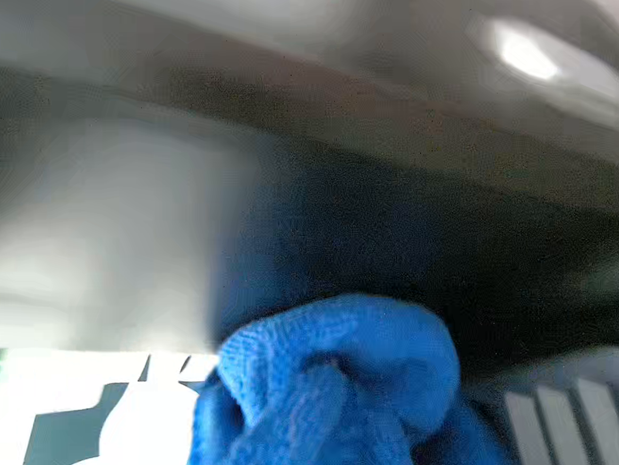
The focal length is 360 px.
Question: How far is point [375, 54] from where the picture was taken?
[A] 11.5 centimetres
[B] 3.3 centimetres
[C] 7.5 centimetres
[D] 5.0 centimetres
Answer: D

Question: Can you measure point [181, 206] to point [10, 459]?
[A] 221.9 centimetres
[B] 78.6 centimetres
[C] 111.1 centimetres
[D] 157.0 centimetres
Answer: B

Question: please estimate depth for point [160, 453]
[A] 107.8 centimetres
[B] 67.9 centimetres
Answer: B

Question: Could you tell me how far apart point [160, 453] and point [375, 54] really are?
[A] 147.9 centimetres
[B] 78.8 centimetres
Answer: B

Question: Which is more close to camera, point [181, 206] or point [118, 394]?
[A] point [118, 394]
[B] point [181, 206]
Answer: B

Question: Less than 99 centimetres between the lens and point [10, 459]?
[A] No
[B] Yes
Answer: B

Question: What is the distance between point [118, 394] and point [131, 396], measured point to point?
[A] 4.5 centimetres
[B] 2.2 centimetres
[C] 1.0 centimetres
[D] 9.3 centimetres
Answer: B

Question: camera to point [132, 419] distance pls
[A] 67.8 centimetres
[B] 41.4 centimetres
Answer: A

